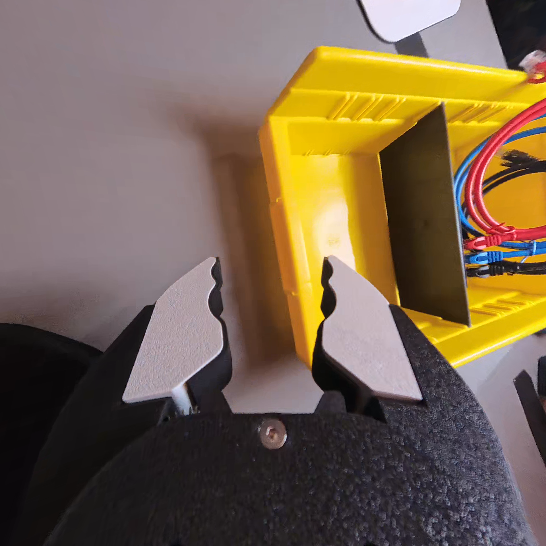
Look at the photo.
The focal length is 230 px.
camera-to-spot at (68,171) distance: 18 cm
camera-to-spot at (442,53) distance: 30 cm
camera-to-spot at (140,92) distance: 19 cm
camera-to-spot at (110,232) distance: 19 cm
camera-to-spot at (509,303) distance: 24 cm
